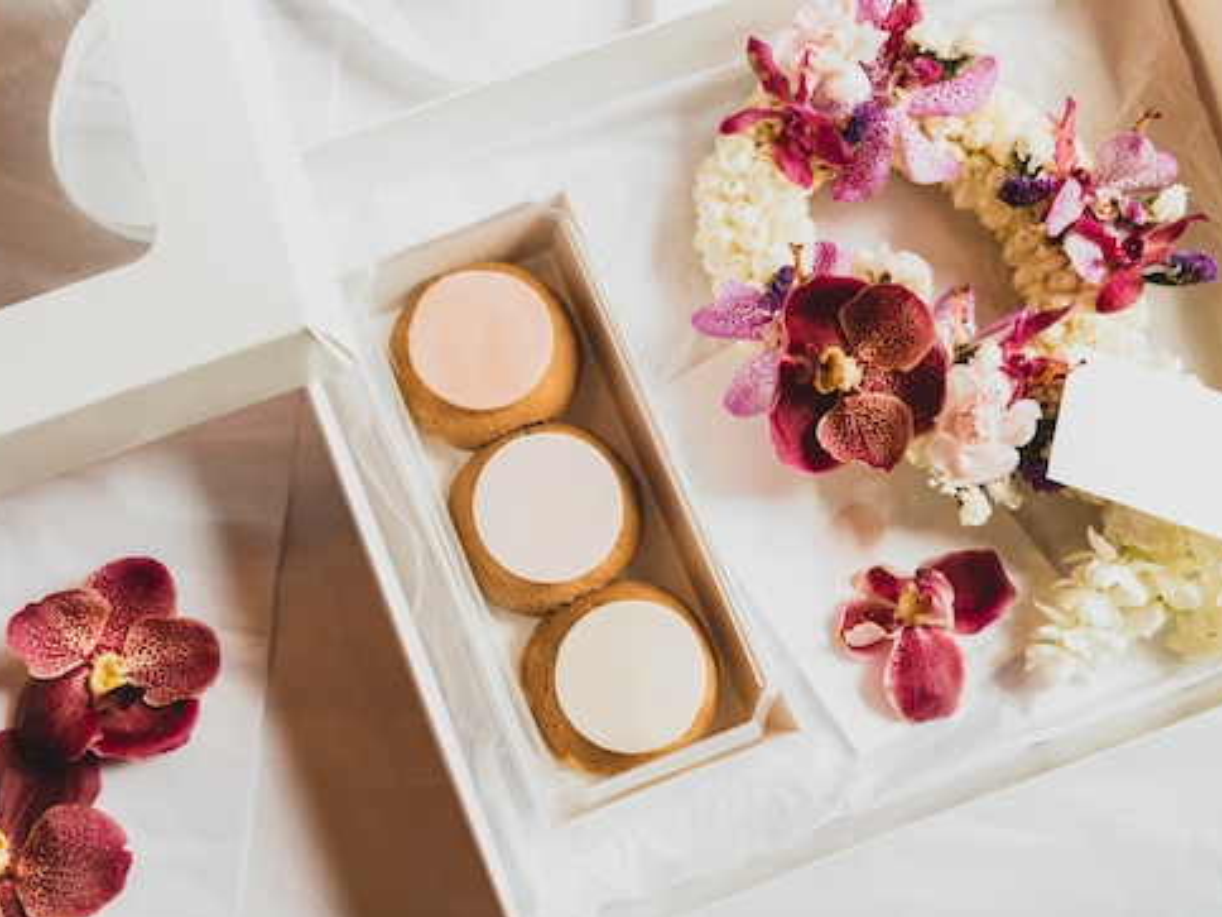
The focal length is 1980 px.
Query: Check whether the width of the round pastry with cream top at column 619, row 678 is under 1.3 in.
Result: no
